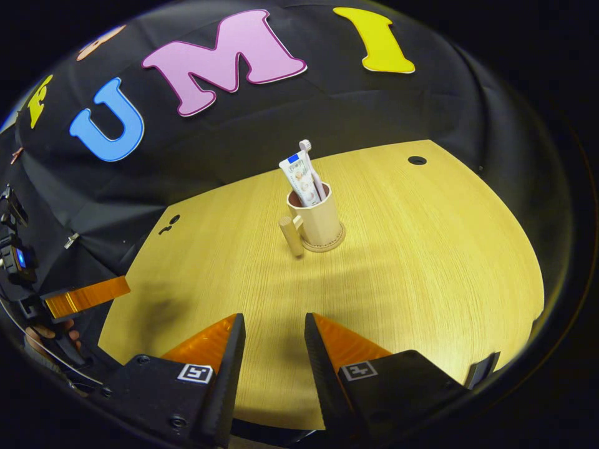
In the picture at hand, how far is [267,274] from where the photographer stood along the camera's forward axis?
0.36m

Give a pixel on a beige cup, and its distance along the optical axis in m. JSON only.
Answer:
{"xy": [321, 221], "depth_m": 0.333}

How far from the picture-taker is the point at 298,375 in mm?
202

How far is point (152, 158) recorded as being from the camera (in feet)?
1.64

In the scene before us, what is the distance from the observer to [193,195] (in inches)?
27.67

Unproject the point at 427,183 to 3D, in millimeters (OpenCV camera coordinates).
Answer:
(308, -111, 397)

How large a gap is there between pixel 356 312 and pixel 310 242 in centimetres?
17.2

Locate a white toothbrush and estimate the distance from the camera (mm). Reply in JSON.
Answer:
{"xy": [307, 149], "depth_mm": 308}

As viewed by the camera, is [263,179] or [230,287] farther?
[263,179]

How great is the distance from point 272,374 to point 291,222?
26.8 centimetres

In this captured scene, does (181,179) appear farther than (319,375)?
Yes

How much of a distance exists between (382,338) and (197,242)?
51.0cm

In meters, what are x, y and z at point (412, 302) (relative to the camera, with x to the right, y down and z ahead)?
(0.166, 0.121, 0.233)

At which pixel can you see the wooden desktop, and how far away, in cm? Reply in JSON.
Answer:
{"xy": [400, 274], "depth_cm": 27.4}

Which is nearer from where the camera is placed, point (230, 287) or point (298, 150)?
point (230, 287)

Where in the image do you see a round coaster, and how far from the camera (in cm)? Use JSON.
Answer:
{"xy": [337, 241], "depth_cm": 36.8}

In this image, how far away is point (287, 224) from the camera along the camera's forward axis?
30.5cm

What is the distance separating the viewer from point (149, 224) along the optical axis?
0.73 meters

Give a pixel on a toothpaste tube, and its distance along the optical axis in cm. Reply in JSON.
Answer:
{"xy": [299, 181], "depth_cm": 32.6}

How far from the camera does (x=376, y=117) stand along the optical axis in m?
0.48

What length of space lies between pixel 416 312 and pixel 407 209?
0.751ft

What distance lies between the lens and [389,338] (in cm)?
20.6

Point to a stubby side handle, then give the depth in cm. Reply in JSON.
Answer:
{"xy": [292, 236], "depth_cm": 32.2}
